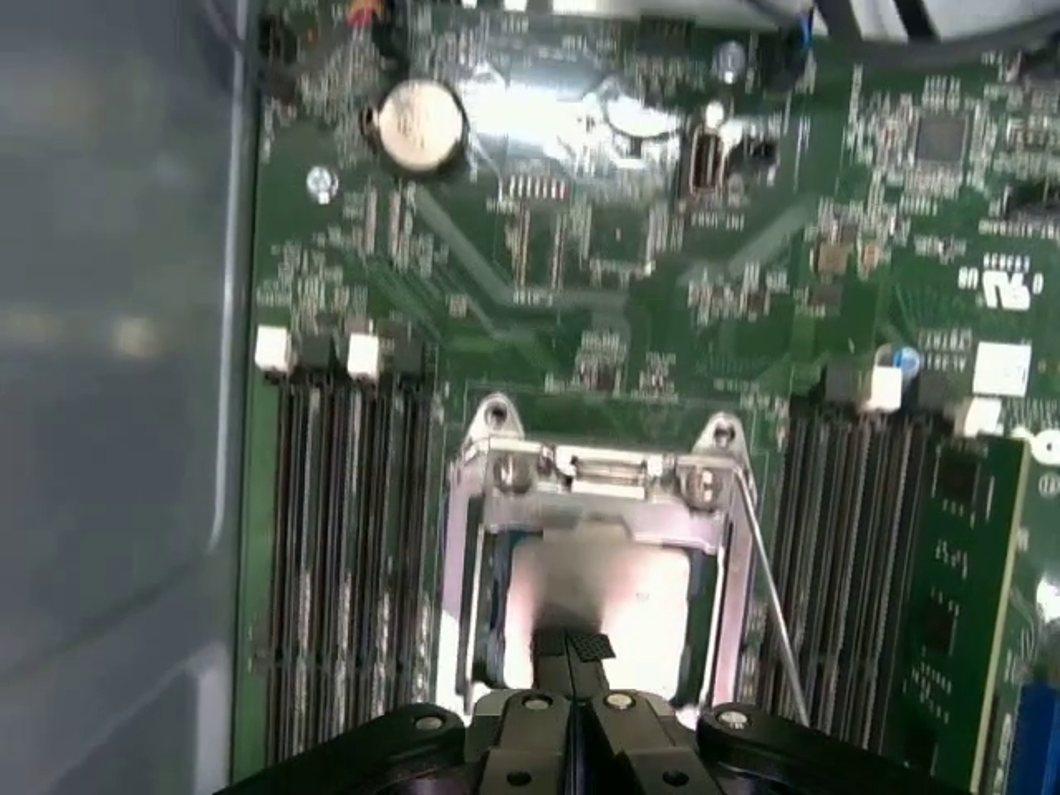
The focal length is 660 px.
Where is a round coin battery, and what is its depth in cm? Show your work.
Position in the image: (418, 125)
Endpoints: (390, 90), (448, 164)
Span in the image = sqrt((448 - 390)^2 + (164 - 90)^2) = 94 px
Actual span: about 2.2 cm
Depth = focal length * actual span / span in the image = 660 * 2.2 / 94 = 15.4 cm
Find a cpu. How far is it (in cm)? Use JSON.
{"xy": [621, 587], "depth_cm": 15.9}
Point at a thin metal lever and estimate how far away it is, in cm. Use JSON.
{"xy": [770, 585], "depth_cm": 16.5}
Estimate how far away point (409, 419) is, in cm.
16.2
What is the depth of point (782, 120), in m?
0.157
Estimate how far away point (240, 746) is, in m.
0.172
